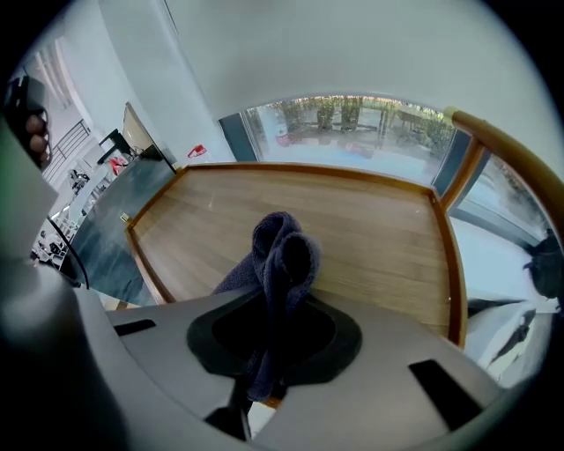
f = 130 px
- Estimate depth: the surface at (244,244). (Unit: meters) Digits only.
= 0.165
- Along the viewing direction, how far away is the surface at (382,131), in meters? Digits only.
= 0.432
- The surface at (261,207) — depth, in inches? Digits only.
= 7.9
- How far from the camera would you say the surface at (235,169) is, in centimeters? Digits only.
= 29.3
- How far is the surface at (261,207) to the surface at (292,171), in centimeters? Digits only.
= 9.5
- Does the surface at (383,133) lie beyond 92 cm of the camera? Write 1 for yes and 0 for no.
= 0
